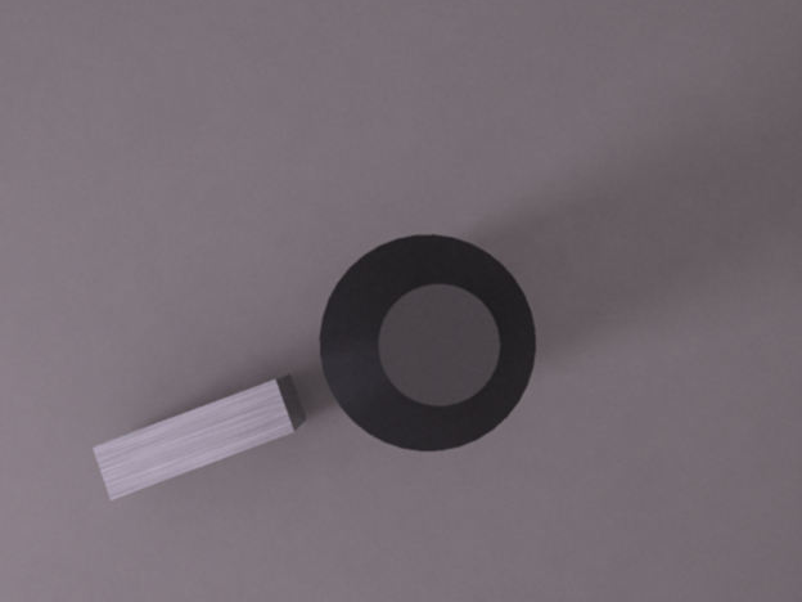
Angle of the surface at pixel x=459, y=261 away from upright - 31 deg
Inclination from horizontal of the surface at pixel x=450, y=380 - 0 deg
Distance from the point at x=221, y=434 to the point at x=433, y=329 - 16.5 centimetres
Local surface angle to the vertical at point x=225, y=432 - 90 deg
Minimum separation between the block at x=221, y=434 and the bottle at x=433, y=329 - 2.9 centimetres
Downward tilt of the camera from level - 87 deg
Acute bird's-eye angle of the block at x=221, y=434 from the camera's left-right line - 20 deg
